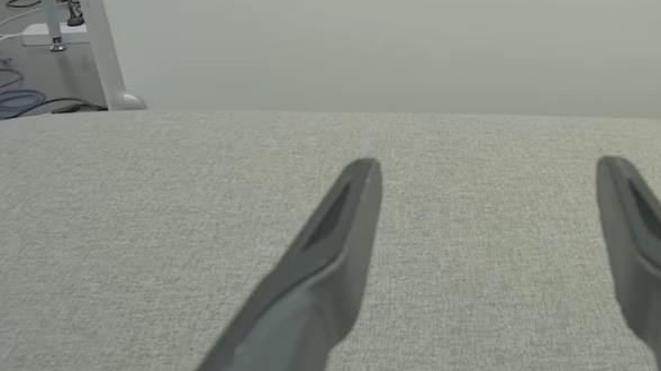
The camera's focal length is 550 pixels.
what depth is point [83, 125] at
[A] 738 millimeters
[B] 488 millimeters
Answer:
[B] 488 millimeters
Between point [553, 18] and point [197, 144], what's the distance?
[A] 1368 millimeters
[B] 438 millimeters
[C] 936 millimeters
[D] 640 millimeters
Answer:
[B] 438 millimeters
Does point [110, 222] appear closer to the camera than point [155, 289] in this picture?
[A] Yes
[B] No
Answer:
[B] No
